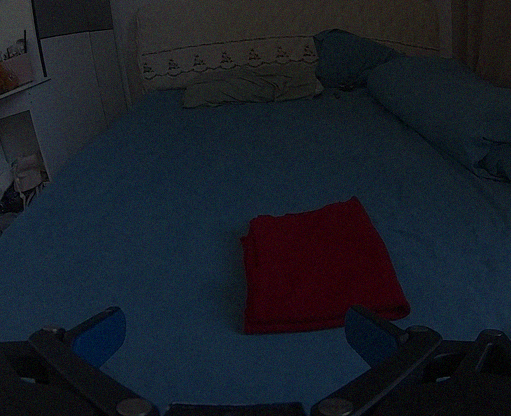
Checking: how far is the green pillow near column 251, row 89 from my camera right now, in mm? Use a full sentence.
The range from the camera to the green pillow near column 251, row 89 is 1478 mm.
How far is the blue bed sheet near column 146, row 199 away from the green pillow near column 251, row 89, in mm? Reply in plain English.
Straight-line distance, the blue bed sheet near column 146, row 199 to the green pillow near column 251, row 89: 921 mm.
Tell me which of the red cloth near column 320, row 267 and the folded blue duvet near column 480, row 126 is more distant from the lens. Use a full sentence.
Between the folded blue duvet near column 480, row 126 and the red cloth near column 320, row 267, the one that lies farther from the camera is the folded blue duvet.
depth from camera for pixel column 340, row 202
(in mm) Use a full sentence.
Relative to the camera, pixel column 340, row 202 sits at a depth of 657 mm.
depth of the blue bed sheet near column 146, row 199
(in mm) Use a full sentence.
In this image, the depth of the blue bed sheet near column 146, row 199 is roughly 755 mm.
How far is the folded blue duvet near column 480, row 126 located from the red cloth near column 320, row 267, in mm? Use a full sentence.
The red cloth near column 320, row 267 lies at a distance from the folded blue duvet near column 480, row 126 of about 600 mm.
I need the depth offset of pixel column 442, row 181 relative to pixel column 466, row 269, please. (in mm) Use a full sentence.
The distance from the camera to pixel column 442, row 181 exceeds that to pixel column 466, row 269 by 243 mm.
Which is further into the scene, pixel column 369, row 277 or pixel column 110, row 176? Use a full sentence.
Of the pair pixel column 369, row 277 and pixel column 110, row 176, the one farther out is pixel column 110, row 176.
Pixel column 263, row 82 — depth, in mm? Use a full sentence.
Pixel column 263, row 82 appears at a camera distance of 1483 mm.
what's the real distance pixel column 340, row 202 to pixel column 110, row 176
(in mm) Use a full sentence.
The real-world distance between pixel column 340, row 202 and pixel column 110, row 176 is approximately 620 mm.
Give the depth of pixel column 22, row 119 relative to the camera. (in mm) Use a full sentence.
The distance between the lens and pixel column 22, row 119 is 1118 mm.
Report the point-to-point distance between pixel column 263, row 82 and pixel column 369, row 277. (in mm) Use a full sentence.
The real-world distance between pixel column 263, row 82 and pixel column 369, row 277 is approximately 1217 mm.
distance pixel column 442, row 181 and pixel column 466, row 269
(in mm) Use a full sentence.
Pixel column 442, row 181 and pixel column 466, row 269 sit about 310 mm from each other.
